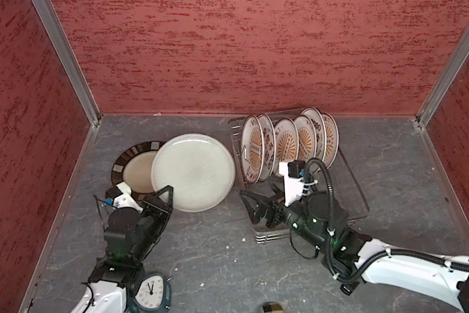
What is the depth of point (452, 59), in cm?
108.1
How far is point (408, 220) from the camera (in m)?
0.995
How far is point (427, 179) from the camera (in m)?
1.087
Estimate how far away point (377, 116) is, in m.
1.273
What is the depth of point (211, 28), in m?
1.006
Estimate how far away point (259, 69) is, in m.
1.124
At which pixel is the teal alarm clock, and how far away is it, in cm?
(165, 308), 79.6 cm
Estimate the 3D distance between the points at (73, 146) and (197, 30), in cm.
56.6
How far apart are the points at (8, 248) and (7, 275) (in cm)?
6.2
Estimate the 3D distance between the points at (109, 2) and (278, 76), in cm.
54.9
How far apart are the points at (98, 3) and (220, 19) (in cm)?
34.0
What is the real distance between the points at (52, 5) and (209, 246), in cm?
79.6
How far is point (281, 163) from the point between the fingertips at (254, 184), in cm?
11.2
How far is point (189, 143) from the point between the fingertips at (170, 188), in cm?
12.7
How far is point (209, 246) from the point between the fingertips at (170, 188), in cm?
20.7
